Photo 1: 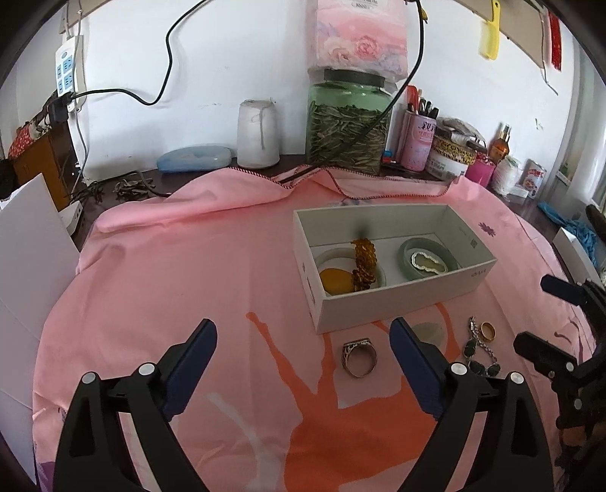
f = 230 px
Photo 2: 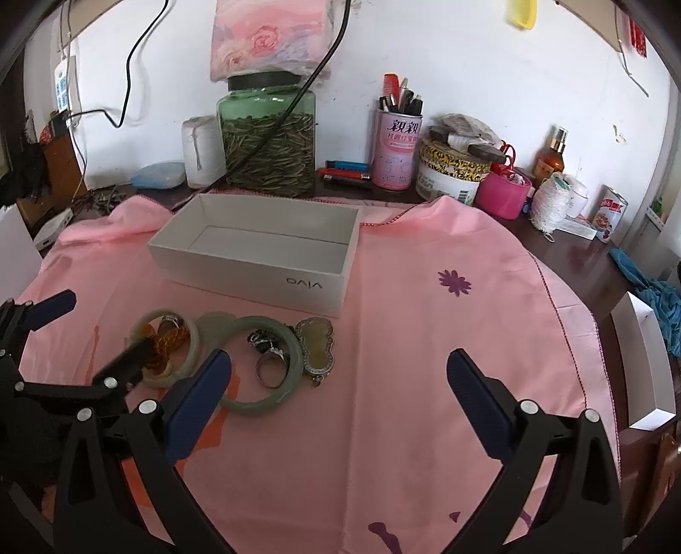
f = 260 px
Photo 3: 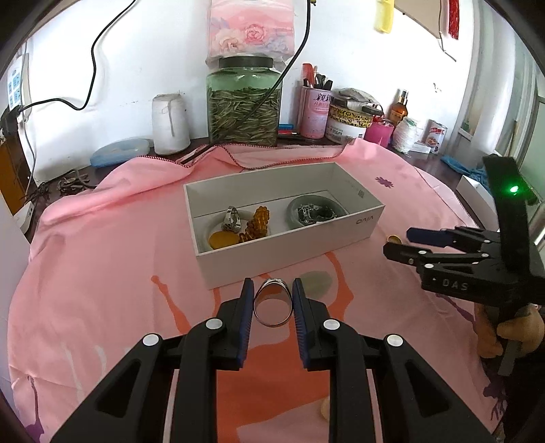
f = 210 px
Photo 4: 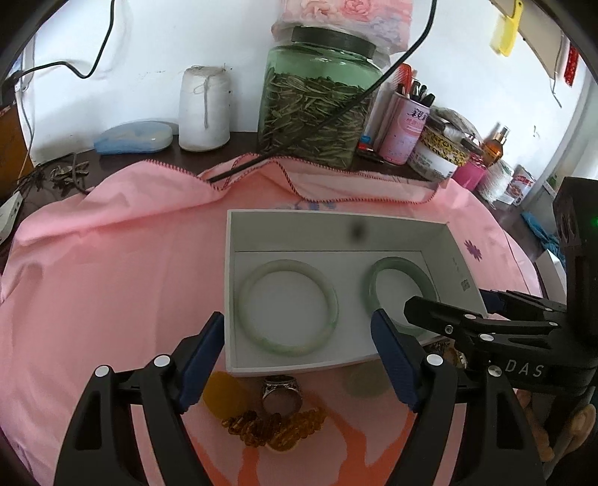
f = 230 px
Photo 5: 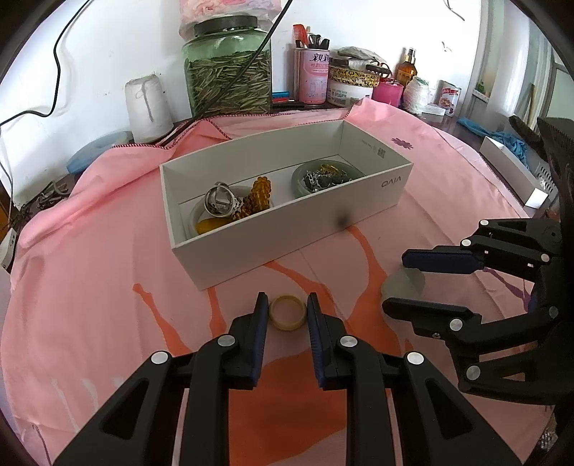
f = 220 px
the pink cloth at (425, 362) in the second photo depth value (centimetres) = 17.9
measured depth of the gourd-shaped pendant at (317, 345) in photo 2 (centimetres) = 17.6
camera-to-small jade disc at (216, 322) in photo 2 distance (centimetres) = 18.8
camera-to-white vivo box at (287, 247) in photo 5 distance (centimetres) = 14.6
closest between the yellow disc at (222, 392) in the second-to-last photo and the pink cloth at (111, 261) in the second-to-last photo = yellow disc
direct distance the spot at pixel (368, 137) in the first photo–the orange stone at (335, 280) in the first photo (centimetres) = 21.3
